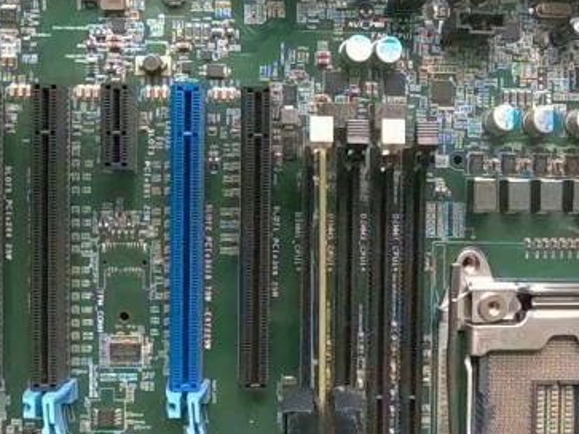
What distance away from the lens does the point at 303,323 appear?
19.6 cm

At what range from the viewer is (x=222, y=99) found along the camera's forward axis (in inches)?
7.54

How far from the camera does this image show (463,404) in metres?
0.200

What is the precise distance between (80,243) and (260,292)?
0.057m

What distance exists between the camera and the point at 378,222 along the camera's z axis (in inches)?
7.63

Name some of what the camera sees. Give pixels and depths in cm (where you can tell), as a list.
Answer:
- ram (321, 267)
- empty cpu socket (559, 402): 20.2 cm

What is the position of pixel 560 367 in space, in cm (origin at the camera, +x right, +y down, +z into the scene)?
(8.5, 4.7, 19.9)

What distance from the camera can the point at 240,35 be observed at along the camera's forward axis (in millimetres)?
191

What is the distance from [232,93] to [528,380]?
129 mm

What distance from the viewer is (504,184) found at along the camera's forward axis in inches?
7.66

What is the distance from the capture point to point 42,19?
187 mm

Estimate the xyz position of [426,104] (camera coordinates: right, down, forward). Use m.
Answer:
(0.043, -0.035, 0.196)

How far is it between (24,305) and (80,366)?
0.025m

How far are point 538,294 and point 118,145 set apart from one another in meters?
0.136

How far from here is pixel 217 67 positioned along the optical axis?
0.190m
